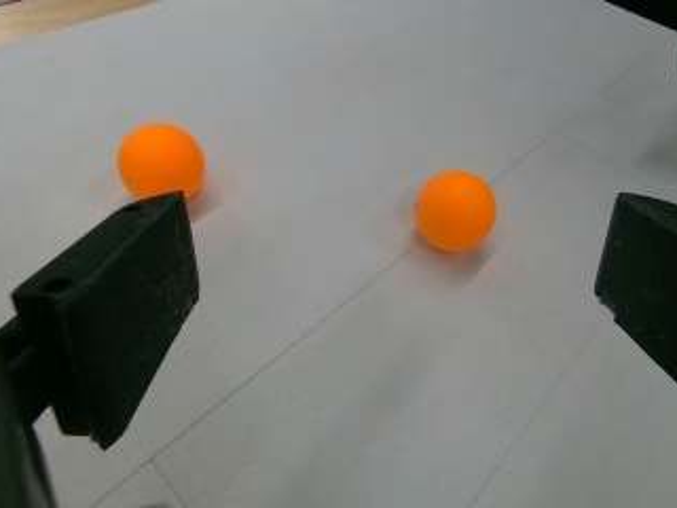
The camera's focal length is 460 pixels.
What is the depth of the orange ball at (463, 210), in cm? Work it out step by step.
True size ≈ 3.8 cm
Endpoints: (415, 210), (496, 210)
Size in pixels = 496 − 415 = 81 px
Depth = focal length × true size ÷ size in pixels = 460 × 3.8 ÷ 81 = 21.6 cm
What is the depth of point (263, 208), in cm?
24.1
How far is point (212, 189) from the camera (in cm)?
24.6
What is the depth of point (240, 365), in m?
0.187
